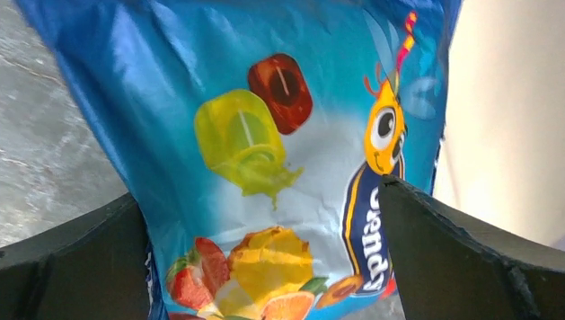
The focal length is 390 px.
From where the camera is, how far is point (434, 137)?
0.193 meters

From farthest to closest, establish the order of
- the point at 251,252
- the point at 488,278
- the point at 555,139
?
the point at 555,139 > the point at 251,252 > the point at 488,278

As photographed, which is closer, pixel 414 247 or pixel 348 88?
pixel 414 247

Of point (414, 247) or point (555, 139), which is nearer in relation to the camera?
point (414, 247)

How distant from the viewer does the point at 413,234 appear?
0.372 feet

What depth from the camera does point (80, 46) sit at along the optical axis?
0.106 metres

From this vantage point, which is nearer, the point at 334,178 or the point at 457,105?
the point at 334,178

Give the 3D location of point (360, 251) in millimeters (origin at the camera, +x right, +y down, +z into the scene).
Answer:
(33, 38, 165)

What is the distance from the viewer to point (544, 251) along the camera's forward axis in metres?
0.080

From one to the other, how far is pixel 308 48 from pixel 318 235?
7.1cm

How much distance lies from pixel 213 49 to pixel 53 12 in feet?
0.150

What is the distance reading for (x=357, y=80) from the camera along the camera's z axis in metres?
0.152

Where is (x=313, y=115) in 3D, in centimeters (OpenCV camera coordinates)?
(1.2, -1.7, 14.4)

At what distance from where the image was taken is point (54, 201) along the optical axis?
167 millimetres

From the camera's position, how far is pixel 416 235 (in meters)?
0.111

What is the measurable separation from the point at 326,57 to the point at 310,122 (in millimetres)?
26

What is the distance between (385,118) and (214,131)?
0.252 ft

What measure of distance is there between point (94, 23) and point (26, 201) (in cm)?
9.5

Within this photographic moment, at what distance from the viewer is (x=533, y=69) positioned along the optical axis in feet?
0.813

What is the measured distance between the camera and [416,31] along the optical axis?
0.172 metres

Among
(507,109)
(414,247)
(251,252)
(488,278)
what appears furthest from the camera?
(507,109)

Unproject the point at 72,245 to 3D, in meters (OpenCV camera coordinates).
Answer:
(-0.044, 0.018, 0.082)

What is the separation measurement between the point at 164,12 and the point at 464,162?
0.199 metres
